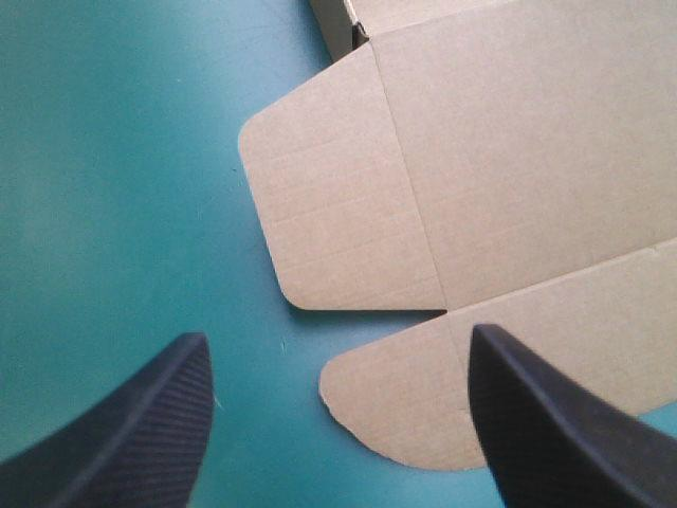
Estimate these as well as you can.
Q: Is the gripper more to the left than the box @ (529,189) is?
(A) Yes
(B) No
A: A
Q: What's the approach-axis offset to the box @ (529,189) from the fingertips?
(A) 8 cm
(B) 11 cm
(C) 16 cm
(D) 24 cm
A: D
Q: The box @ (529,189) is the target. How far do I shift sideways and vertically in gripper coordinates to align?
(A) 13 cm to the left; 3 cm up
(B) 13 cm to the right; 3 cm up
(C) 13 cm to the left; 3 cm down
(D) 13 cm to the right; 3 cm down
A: D
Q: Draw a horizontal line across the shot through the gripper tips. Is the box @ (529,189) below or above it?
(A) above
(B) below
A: A
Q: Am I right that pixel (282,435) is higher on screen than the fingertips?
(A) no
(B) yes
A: A
